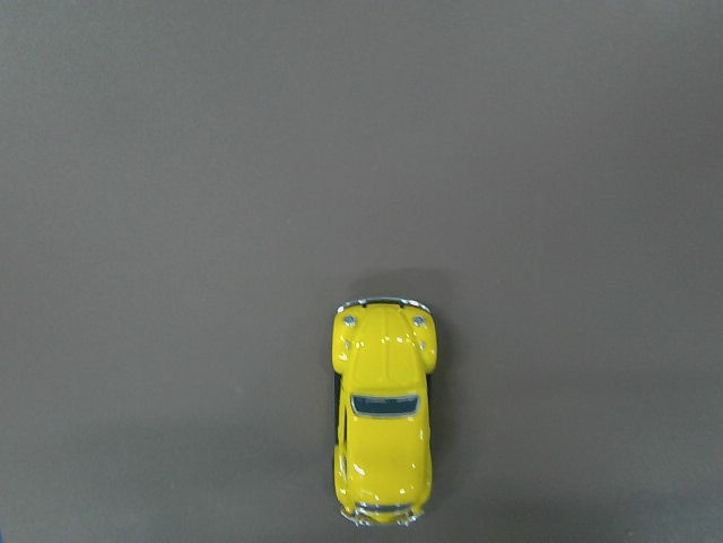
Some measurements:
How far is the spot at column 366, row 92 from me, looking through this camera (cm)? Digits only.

23.4

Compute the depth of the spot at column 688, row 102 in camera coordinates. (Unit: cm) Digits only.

24.0

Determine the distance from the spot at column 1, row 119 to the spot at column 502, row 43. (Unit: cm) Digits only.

22.5

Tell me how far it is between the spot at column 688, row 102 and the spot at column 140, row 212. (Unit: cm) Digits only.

25.7

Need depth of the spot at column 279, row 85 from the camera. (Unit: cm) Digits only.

23.3

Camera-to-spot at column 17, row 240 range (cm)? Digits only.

24.3

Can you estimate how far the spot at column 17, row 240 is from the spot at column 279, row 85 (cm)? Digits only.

14.1

